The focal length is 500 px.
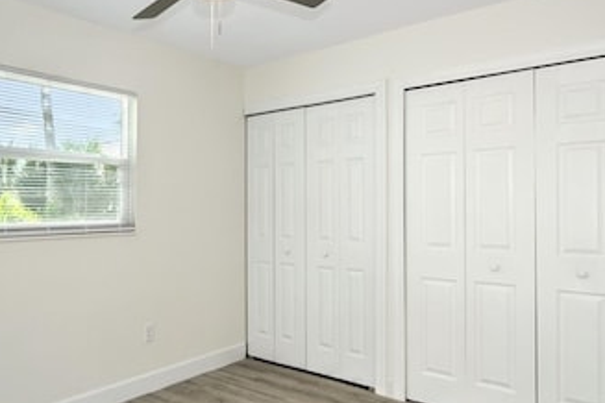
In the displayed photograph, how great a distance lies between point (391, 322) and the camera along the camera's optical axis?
141 inches

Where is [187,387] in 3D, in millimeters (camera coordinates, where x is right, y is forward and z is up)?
(-852, 3529, -1341)

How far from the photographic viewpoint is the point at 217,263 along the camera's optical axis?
401 cm

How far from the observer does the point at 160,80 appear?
11.4ft

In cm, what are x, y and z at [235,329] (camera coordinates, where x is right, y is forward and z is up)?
(-60, 420, -108)

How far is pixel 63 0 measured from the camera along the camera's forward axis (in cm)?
265

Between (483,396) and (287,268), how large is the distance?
1570mm

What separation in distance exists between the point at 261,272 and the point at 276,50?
1807 millimetres

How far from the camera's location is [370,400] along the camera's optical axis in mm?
3521

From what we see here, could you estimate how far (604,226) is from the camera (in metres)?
2.97

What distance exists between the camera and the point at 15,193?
2.62 meters

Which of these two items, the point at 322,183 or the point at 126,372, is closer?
the point at 126,372

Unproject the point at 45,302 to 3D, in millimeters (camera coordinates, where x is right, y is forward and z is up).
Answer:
(-1531, 2731, -601)

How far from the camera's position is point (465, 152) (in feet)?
11.0

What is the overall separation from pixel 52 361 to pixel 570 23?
3.50 metres

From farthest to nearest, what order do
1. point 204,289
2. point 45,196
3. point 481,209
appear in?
point 204,289 > point 481,209 > point 45,196

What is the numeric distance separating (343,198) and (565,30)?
163 centimetres

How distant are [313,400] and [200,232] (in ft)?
4.75

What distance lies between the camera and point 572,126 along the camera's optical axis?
10.0ft

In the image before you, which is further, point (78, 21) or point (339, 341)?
point (339, 341)

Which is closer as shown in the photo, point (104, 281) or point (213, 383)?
point (104, 281)

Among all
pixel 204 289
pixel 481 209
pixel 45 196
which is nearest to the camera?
pixel 45 196

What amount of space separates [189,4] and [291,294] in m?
2.33
